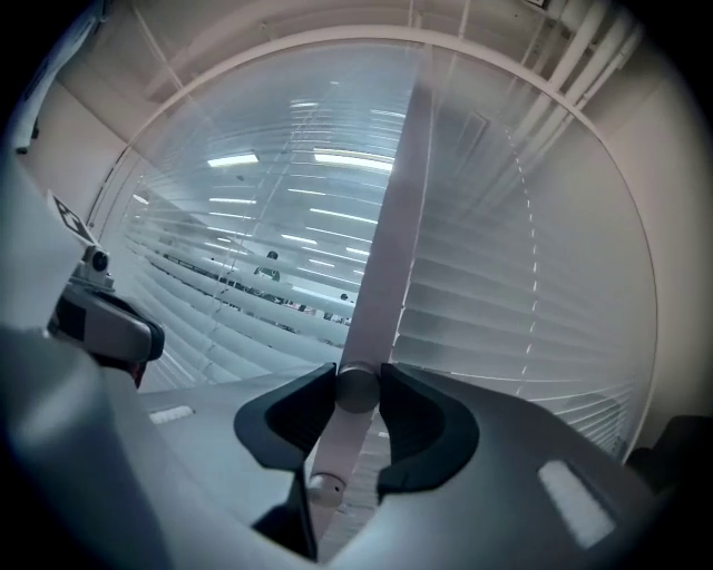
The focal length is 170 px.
Question: How far is the spot at pixel (373, 252) from where the picture was taken?
Answer: 11.4cm

Question: Please compare the spot at pixel (420, 287) and the round knob at pixel (358, 389) and say which is nearer to the camera.
Answer: the round knob at pixel (358, 389)

Question: Estimate how far from the lens the spot at pixel (276, 276) is.
Answer: 17.8cm

Question: Please estimate how far the round knob at pixel (358, 389) lies from the spot at pixel (230, 304).
Answer: 16.9cm

Question: How far is the spot at pixel (285, 300) from where the picture was taken?
Answer: 16.7cm

